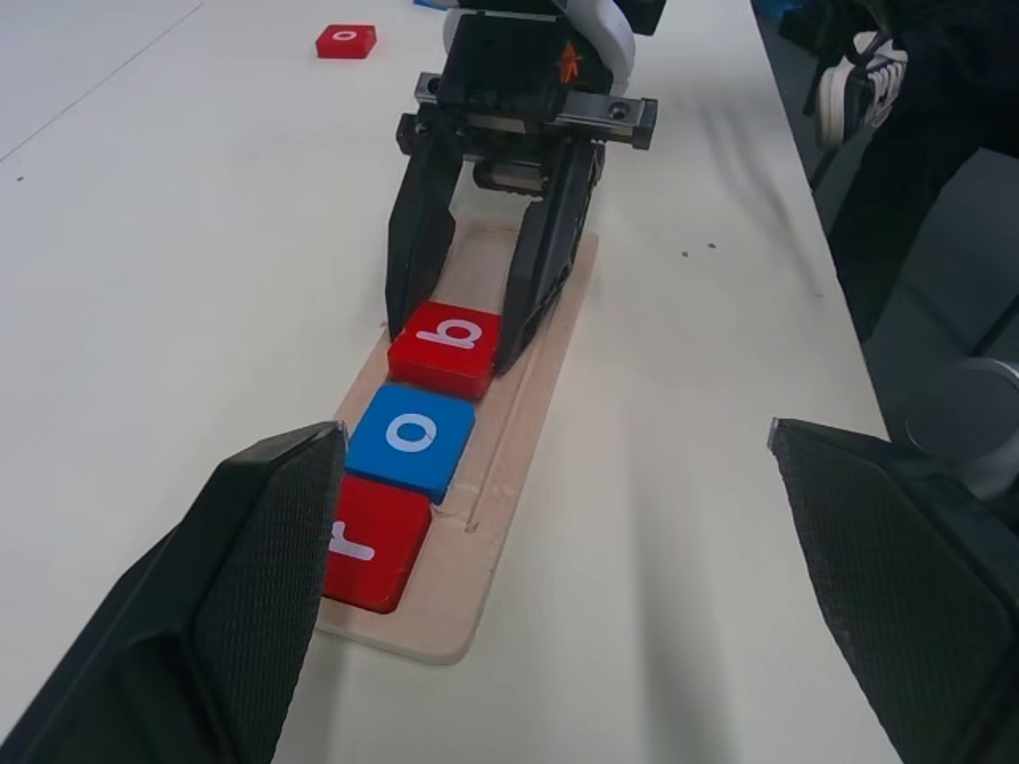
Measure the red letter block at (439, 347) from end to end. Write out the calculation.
True size ≈ 3.1 cm
Edge pixels: (394, 339), (493, 358)
Size in pixels = √((493 − 394)² + (358 − 339)²) = 101 px
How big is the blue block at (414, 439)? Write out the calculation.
True size ≈ 3.1 cm
Edge pixels: (359, 420), (460, 456)
Size in pixels = √((460 − 359)² + (456 − 420)²) = 107 px
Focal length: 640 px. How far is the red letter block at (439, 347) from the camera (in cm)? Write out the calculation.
Depth = focal length × true size / size in pixels = 640 × 3.1 / 101 = 19.6 cm
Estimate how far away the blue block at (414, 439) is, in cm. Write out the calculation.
Depth = focal length × true size / size in pixels = 640 × 3.1 / 107 = 18.5 cm
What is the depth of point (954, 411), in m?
0.382
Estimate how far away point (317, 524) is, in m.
0.091
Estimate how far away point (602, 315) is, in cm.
22.2
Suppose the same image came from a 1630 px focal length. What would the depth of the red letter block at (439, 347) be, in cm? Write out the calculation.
Depth = focal length × true size / size in pixels = 1630 × 3.1 / 101 = 50.0 cm
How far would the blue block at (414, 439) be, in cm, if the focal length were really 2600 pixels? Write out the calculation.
Depth = focal length × true size / size in pixels = 2600 × 3.1 / 107 = 75.3 cm
